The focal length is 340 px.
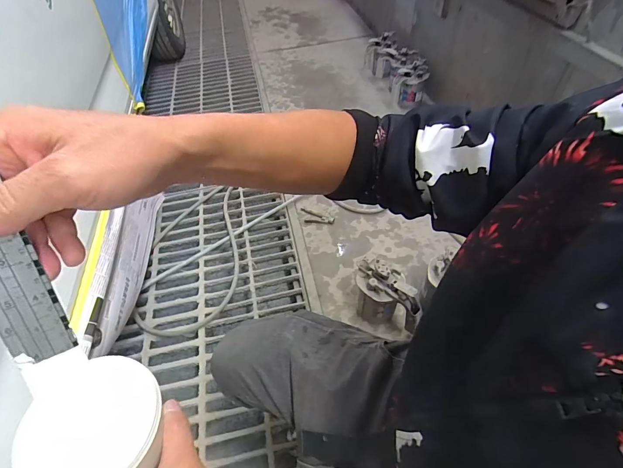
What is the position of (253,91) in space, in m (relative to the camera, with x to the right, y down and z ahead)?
(-0.309, -0.761, 1.836)

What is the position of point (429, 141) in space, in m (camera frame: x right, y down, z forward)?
(0.100, -0.078, 0.291)

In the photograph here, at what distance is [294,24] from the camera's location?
2.422 meters

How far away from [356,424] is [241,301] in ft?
1.896

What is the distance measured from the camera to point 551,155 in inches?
8.27

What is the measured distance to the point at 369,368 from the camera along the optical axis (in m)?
0.524

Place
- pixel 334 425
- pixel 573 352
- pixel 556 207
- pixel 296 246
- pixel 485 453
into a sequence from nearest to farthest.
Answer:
pixel 573 352 < pixel 556 207 < pixel 485 453 < pixel 334 425 < pixel 296 246

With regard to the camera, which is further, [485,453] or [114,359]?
[114,359]

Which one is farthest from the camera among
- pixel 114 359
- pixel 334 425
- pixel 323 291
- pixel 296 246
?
pixel 296 246

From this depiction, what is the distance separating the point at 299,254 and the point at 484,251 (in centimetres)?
85.8

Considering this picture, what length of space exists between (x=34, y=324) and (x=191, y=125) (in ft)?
0.503

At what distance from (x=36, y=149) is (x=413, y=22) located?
83.44 inches

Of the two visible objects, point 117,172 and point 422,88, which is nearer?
point 117,172

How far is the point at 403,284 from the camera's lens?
79.3 cm

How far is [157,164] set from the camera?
0.653ft

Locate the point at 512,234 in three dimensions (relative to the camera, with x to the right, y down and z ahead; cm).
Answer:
(13.8, 0.0, 23.6)

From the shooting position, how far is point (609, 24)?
2.597 ft

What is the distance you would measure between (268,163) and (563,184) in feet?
0.660

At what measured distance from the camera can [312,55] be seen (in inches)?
80.33

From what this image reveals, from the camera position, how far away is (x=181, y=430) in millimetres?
269

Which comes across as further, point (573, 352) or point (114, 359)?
point (114, 359)

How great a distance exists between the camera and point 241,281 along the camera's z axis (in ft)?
3.435

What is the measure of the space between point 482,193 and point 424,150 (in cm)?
5.8
